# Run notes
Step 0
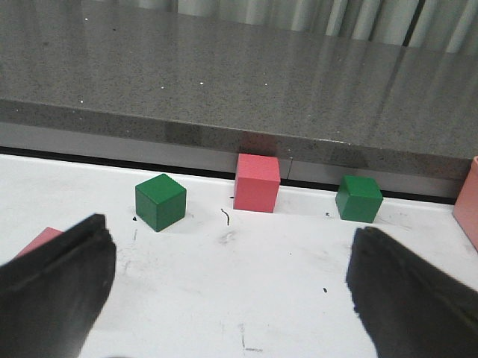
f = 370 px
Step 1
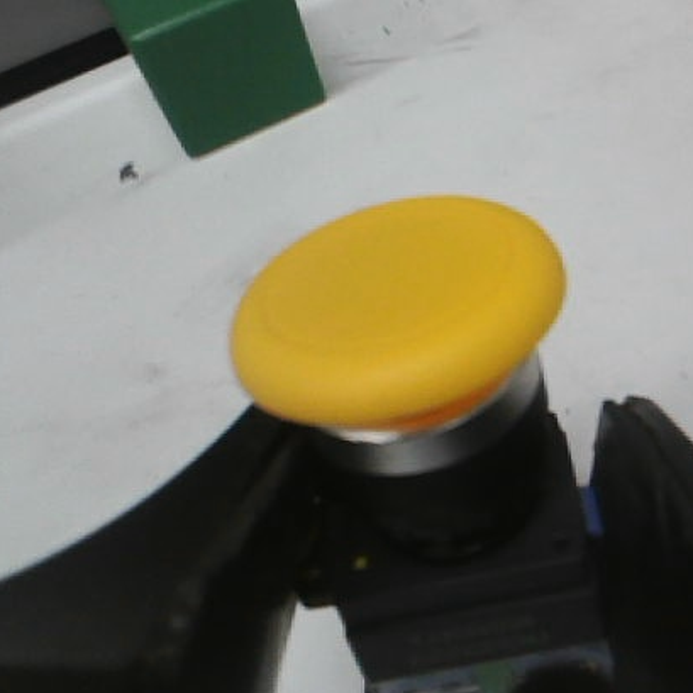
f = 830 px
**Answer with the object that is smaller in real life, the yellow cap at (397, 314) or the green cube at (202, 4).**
the yellow cap

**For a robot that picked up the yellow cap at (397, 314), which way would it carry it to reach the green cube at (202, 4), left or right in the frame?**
left

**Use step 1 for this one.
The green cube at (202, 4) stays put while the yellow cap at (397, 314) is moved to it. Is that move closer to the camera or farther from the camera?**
farther

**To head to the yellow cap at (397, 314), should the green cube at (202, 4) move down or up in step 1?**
down

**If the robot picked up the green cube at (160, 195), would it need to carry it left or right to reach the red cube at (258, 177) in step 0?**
right

